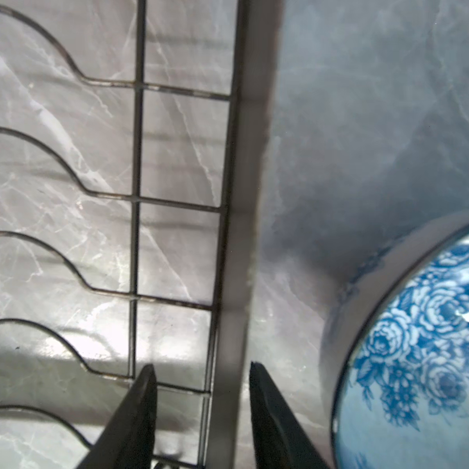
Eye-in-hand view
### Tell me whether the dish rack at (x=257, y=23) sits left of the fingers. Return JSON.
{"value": false}

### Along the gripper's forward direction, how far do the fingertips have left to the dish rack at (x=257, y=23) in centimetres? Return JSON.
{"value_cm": 6.9}

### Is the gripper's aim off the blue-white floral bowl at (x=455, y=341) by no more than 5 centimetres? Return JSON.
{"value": false}

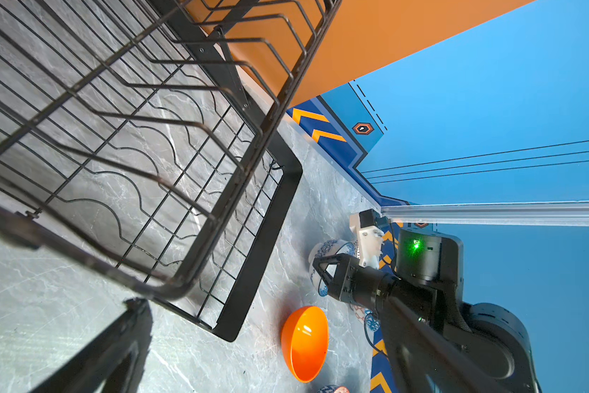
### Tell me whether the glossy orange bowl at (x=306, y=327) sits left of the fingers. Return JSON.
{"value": false}

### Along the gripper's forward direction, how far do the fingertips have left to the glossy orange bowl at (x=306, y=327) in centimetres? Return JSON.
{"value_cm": 22.8}

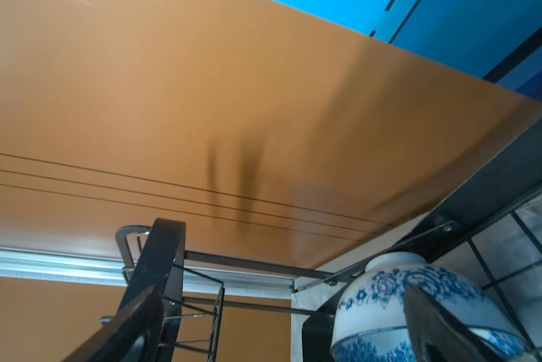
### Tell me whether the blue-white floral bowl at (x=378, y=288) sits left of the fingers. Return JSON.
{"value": false}

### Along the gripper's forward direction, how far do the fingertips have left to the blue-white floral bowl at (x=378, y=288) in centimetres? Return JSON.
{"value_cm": 5.9}

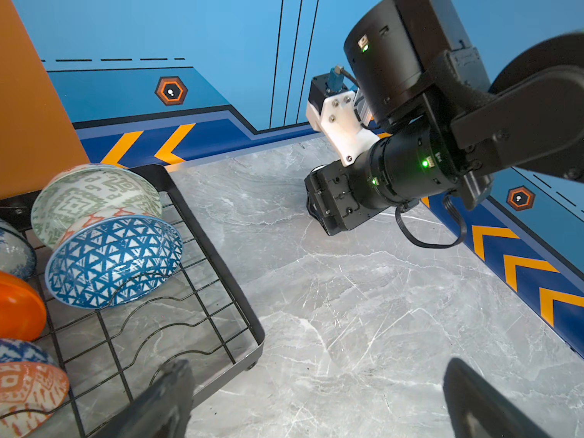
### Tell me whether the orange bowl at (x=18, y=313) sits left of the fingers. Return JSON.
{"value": true}

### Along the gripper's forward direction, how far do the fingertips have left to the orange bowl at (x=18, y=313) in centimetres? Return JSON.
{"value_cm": 12.2}

